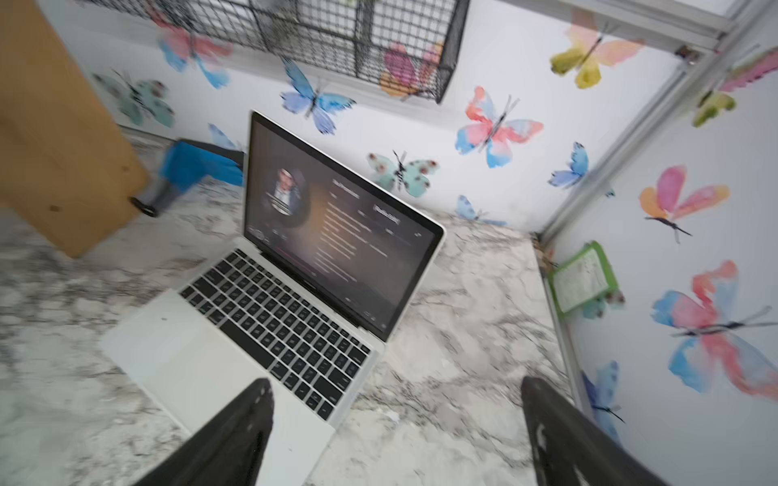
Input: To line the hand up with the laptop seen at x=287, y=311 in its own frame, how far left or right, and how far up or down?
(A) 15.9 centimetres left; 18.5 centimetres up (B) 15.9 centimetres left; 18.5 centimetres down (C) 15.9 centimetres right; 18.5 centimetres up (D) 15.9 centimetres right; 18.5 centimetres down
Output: B
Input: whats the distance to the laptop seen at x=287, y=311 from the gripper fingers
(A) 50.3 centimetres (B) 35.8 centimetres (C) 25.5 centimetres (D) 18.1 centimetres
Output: B
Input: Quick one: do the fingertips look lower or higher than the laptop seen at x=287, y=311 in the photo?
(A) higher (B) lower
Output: B
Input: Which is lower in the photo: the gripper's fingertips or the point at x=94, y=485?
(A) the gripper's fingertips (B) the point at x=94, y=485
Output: B
